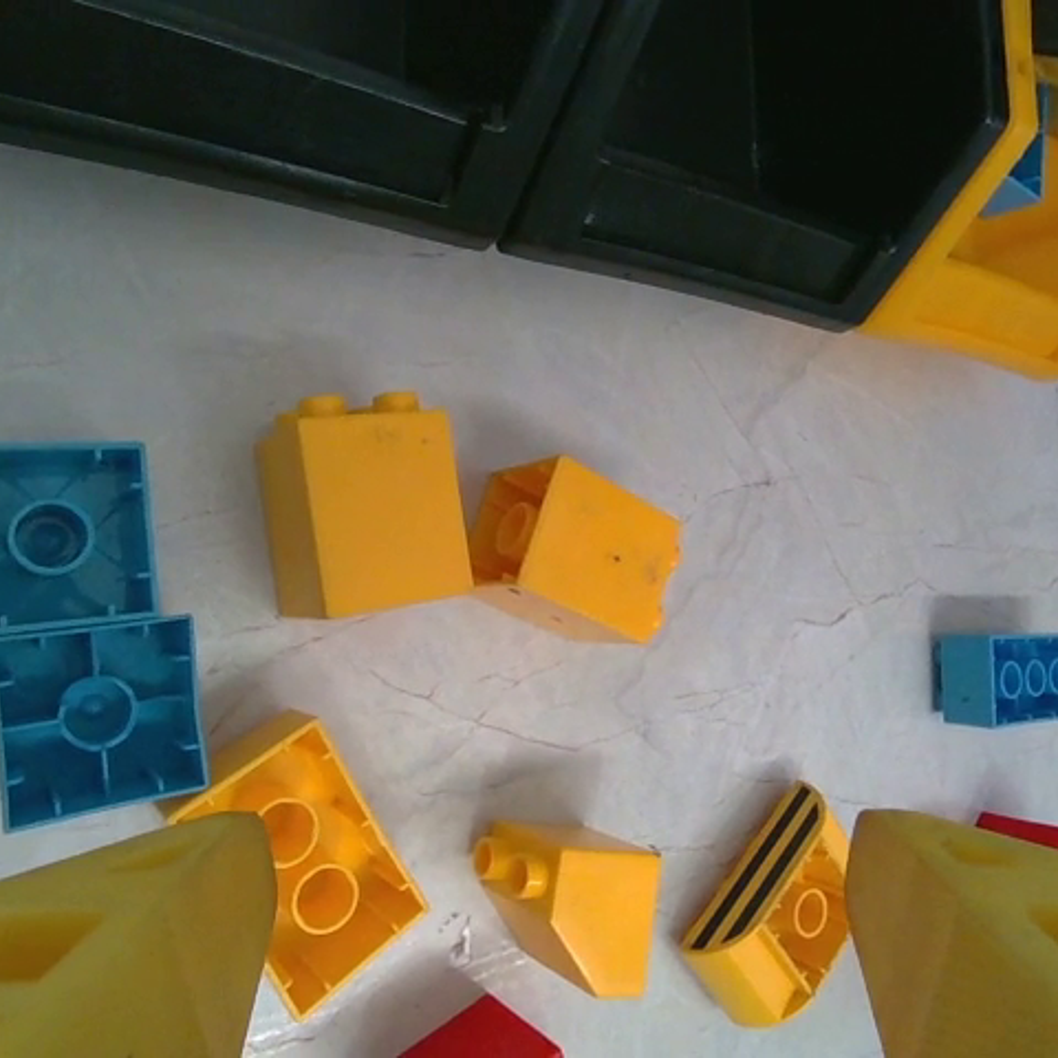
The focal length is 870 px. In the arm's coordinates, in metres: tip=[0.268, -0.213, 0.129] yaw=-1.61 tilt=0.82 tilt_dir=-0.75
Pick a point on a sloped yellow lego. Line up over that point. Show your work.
Sloped yellow lego: at (578, 891)
Where the gripper would land: (286, 768)
Error right in the image ≈ 0.060 m
Error up in the image ≈ -0.030 m
Image right, in the arm's axes = (cos(yaw), sin(yaw)) = (cos(-1.61), sin(-1.61)) = (-0.039, -0.999)
Image up, in the arm's axes = (-sin(yaw), cos(yaw)) = (0.999, -0.039)
Move = error right × image right + error up × image up = 0.060 × (-0.039, -0.999) + (-0.030) × (0.999, -0.039) = (-0.032, -0.059) m
Target = tip + move = (0.268, -0.213) + (-0.032, -0.059) = (0.236, -0.272) m
Distance to move = √((-0.032)² + (-0.059)²) = 0.067 m
Lined up before the move (within 0.02 m)? 0.067 ≥ 0.02, so no
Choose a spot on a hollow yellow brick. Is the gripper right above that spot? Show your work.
Hollow yellow brick: at (311, 849)
Where the gripper would land: (286, 768)
Error right in the image ≈ 0.006 m
Error up in the image ≈ -0.016 m
Image right, in the arm's axes = (cos(yaw), sin(yaw)) = (cos(-1.61), sin(-1.61)) = (-0.039, -0.999)
Image up, in the arm's axes = (-sin(yaw), cos(yaw)) = (0.999, -0.039)
Move = error right × image right + error up × image up = 0.006 × (-0.039, -0.999) + (-0.016) × (0.999, -0.039) = (-0.016, -0.005) m
Target = tip + move = (0.268, -0.213) + (-0.016, -0.005) = (0.252, -0.218) m
Distance to move = √((-0.016)² + (-0.005)²) = 0.017 m
Lined up (within 0.02 m)? 0.017 < 0.02, so yes
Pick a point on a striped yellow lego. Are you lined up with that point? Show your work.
Striped yellow lego: at (774, 891)
Where the gripper would land: (286, 768)
Error right in the image ≈ 0.132 m
Error up in the image ≈ -0.043 m
Image right, in the arm's axes = (cos(yaw), sin(yaw)) = (cos(-1.61), sin(-1.61)) = (-0.039, -0.999)
Image up, in the arm's axes = (-sin(yaw), cos(yaw)) = (0.999, -0.039)
Move = error right × image right + error up × image up = 0.132 × (-0.039, -0.999) + (-0.043) × (0.999, -0.039) = (-0.048, -0.130) m
Target = tip + move = (0.268, -0.213) + (-0.048, -0.130) = (0.220, -0.343) m
Distance to move = √((-0.048)² + (-0.130)²) = 0.139 m
Lined up (within 0.02 m)? 0.139 ≥ 0.02, so no
